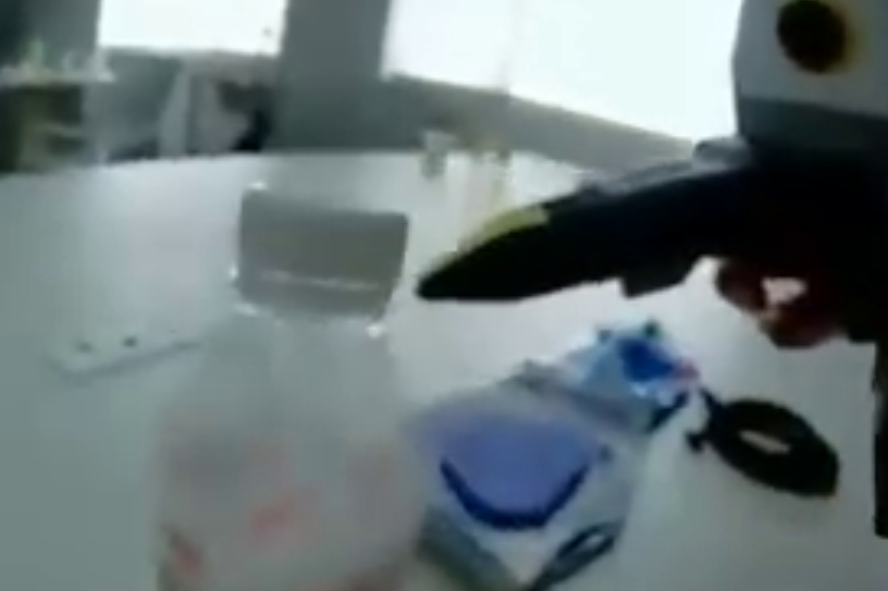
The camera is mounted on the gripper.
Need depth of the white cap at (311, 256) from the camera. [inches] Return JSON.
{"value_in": 4.7}
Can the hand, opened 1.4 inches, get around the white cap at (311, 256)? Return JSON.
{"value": true}
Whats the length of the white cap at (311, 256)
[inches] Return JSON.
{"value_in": 1.2}
